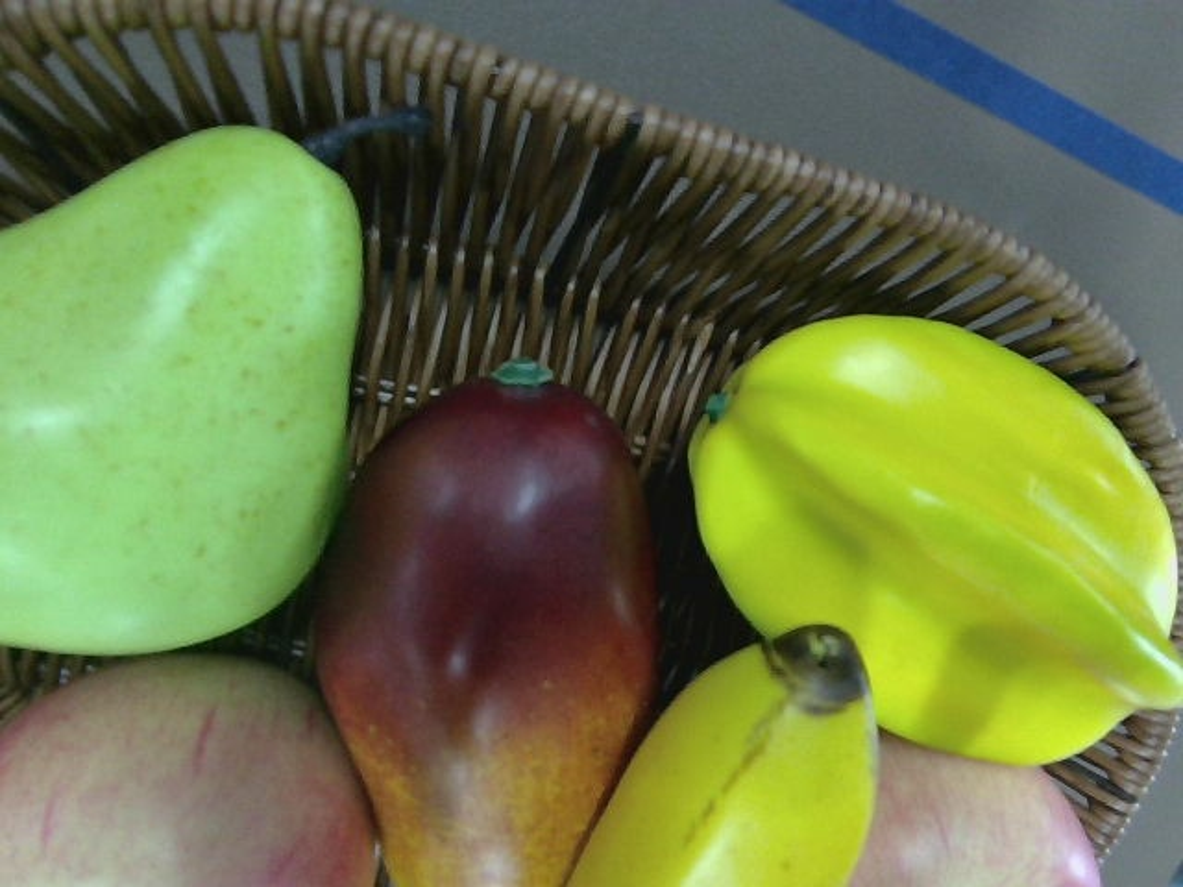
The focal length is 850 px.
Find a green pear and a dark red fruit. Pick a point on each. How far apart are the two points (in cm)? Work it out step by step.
Green pear: at (167, 388), depth ≈ 12.0 cm
Dark red fruit: at (490, 592), depth ≈ 14.0 cm
Offset in the image plane ≈ 5.4 cm
Depth offset = 14.0 - 12.0 = 2.0 cm
Straight-line distance = sqrt(offset in the image plane^2 + depth offset^2) = sqrt(5.4^2 + 2.0^2) = 5.8 cm
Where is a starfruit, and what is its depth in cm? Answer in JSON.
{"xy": [925, 536], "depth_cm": 13.9}
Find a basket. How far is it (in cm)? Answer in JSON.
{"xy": [555, 241], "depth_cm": 17.0}
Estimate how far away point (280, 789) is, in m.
0.148
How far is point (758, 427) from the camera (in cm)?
15.0
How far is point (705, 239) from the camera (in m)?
0.160
